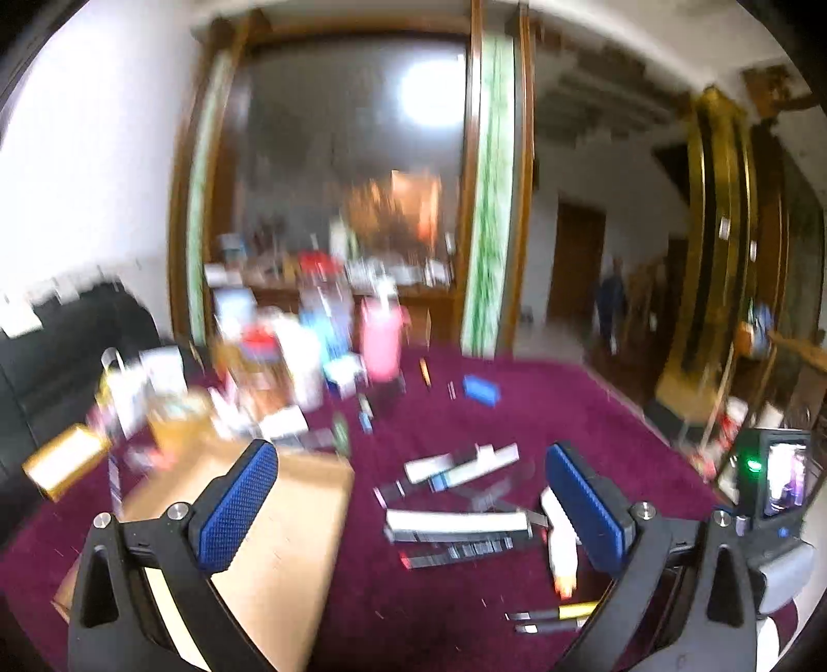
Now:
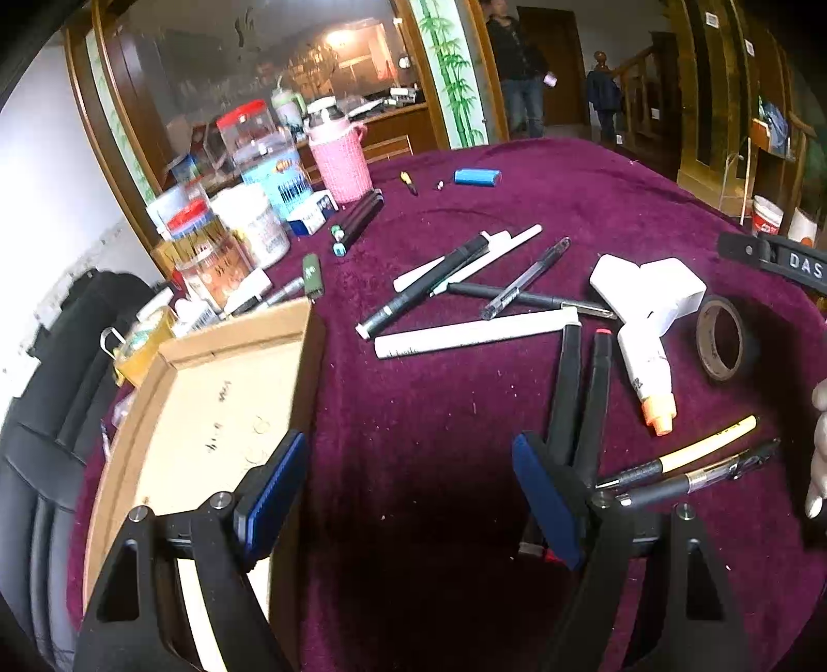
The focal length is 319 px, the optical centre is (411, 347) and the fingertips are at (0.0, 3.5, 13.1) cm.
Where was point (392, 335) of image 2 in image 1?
[400, 510]
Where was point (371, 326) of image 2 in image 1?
[387, 500]
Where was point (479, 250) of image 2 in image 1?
[470, 460]
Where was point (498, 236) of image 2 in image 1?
[485, 448]
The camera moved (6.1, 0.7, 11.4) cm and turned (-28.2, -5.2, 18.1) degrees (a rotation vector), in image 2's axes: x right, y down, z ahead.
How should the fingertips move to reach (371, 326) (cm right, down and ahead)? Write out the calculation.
Match in image 1: (387, 500)
Lens distortion: small
Without the rotation = (387, 500) rotated by (28.2, 5.2, -18.1) degrees = (438, 331)
Disparity in x = 438 − 371 = 67 px
Pixels from centre = 438 − 411 = 27 px
Depth = (focal length × move right − pixels from centre × move ahead) / disparity = (319 × 6.1 − 27 × 11.4) / 67 = (1945.9 − 307.8) / 67 = 1638.1 / 67 = 24.4 cm
Right of the camera = (x − centre x) × depth / focal length = (371 − 411) × 24.4 / 319 = -3.1 cm
Down from the camera = (y − centre y) × depth / focal length = (326 − 347) × 24.4 / 319 = -1.6 cm
Offset = (right, down, depth) − fingertips = (-3.1, -1.6, 24.4) − (0.0, 3.5, 13.1) = (-3.1, -5.1, 11.3) cm
Is that point where the fingertips would close? no
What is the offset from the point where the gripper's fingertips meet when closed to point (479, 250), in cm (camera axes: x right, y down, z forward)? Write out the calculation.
Match in image 1: (470, 460)
Lens distortion: too large to triangulate
Estimated depth ≈ 26.6 cm
Right of the camera ≈ 6.0 cm
Down from the camera ≈ -8.5 cm
Offset = (right, down, depth) − fingertips = (6.0, -8.5, 26.6) − (0.0, 3.5, 13.1) = (6.0, -12.0, 13.5) cm
Is that point where the fingertips would close? no
